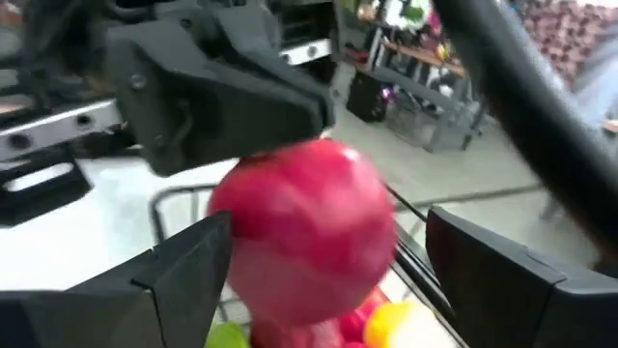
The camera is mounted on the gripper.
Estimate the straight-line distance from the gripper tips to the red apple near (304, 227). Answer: 0.014 m
